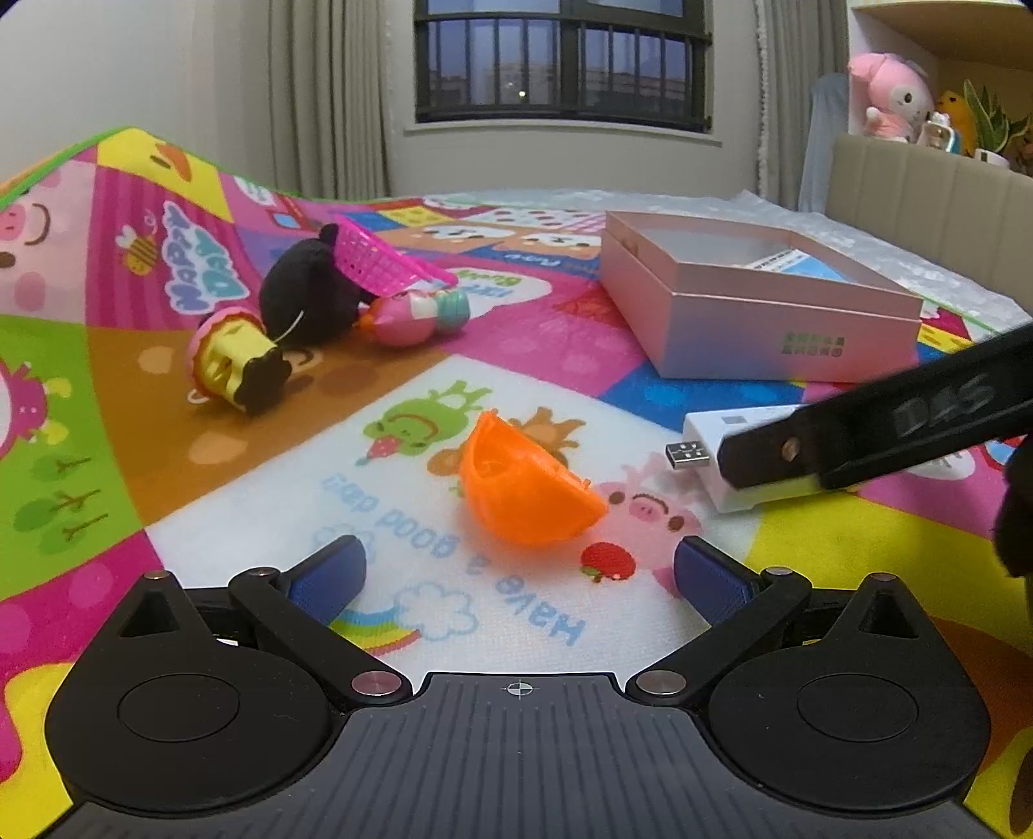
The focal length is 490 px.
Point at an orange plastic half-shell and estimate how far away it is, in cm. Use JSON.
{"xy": [527, 494], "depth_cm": 12.9}
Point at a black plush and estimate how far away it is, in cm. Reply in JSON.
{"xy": [310, 290], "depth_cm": 28.0}
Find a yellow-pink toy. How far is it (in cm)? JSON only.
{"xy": [226, 355], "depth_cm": 21.9}
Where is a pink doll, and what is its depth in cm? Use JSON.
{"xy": [413, 317], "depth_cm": 27.6}
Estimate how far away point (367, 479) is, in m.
0.192
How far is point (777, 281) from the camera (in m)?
0.233
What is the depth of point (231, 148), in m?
1.145
